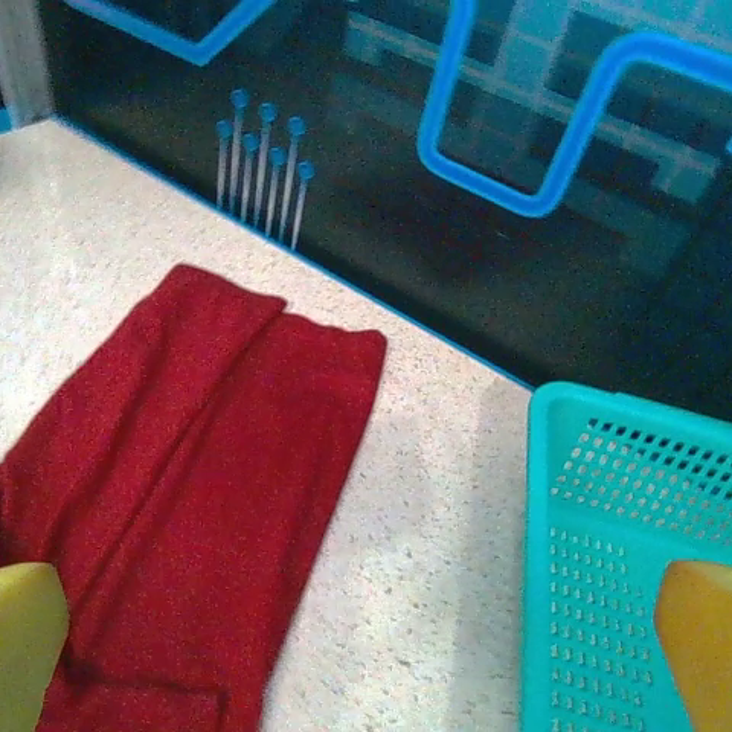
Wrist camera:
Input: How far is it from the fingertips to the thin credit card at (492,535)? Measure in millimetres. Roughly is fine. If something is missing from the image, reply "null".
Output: null
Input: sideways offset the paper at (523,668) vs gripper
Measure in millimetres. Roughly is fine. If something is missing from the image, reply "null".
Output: null
